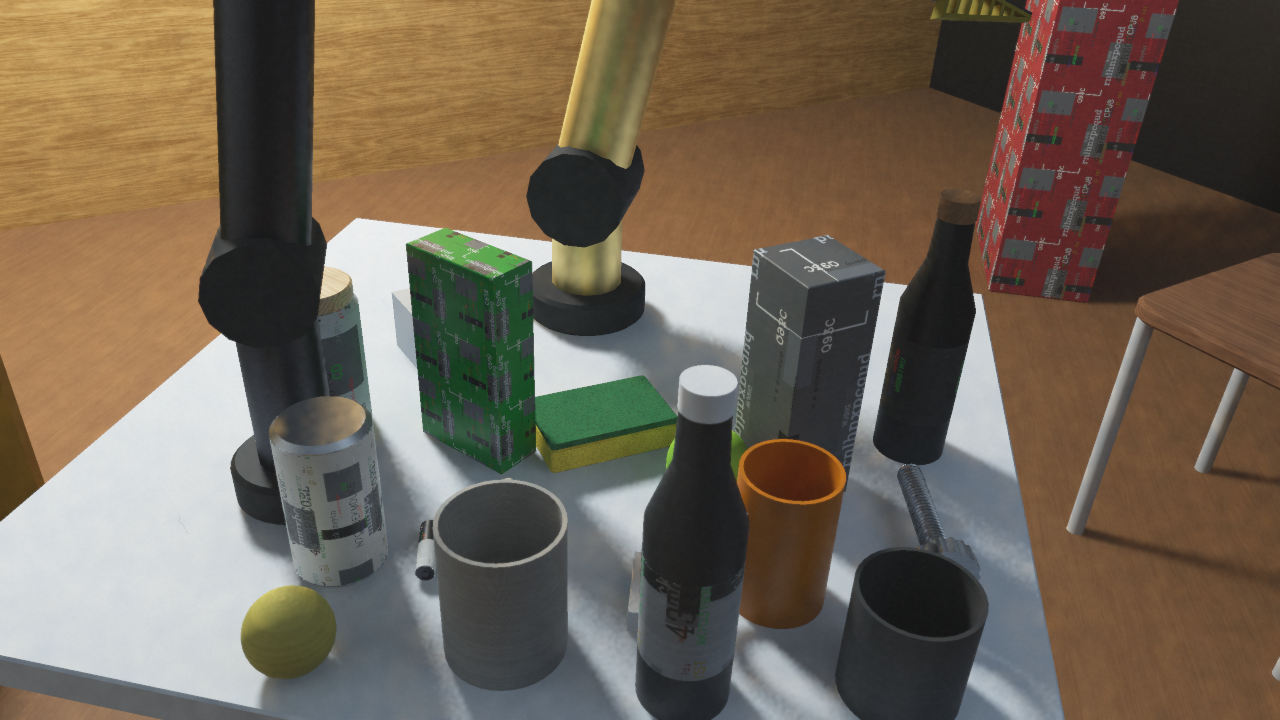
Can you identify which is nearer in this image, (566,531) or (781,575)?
(566,531)

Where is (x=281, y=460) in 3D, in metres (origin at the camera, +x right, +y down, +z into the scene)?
(-0.232, 0.065, 0.642)

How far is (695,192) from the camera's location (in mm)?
3120

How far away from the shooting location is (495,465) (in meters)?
0.81

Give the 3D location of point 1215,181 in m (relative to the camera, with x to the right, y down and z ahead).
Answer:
(1.909, -0.592, 3.298)

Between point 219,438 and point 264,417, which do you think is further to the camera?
point 219,438

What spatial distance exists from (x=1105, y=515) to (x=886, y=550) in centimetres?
139.5

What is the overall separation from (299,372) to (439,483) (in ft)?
0.50

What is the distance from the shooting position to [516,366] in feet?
2.55

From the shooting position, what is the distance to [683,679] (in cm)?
58.6

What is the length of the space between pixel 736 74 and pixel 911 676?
3.38m

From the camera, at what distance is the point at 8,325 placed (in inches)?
89.14

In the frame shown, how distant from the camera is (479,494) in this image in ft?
2.09

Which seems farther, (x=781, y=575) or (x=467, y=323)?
(x=467, y=323)

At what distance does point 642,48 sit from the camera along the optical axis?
0.88 meters

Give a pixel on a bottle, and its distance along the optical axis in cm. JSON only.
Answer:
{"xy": [693, 559], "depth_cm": 53.7}

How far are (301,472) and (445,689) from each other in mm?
166

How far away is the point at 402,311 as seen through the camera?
3.080ft
